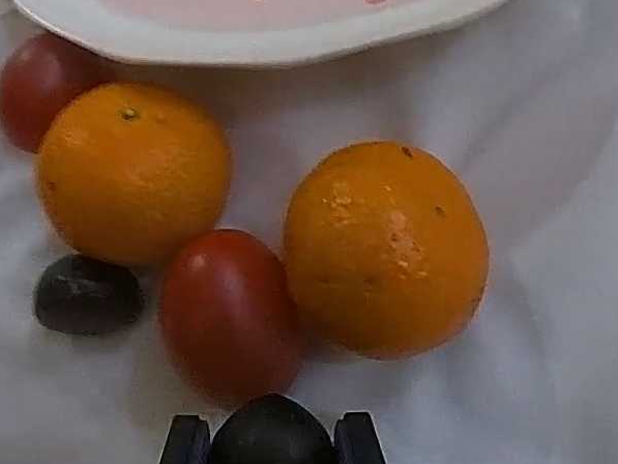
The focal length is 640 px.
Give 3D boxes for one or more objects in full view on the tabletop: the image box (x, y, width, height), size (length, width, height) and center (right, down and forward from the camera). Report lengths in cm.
1. red tomato: [158, 229, 146, 179]; [3.3, 2.7, 1.8]; [-1.5, 1.9, 13.3] cm

